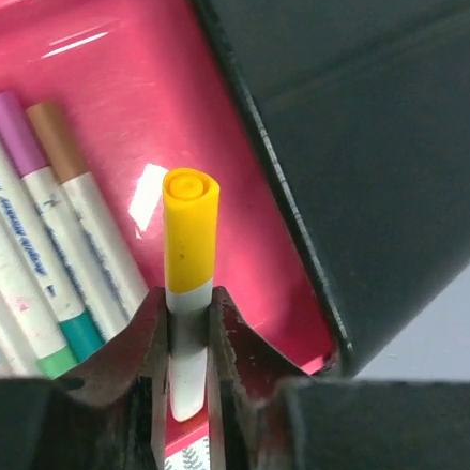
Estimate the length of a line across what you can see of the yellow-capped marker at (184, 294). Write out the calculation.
True span ≈ 1.1 cm
Endpoints: (166, 294), (211, 294)
Apparent span = 211 - 166 = 45 px
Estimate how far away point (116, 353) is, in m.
0.091
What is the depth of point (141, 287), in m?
0.188
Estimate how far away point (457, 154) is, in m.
0.197
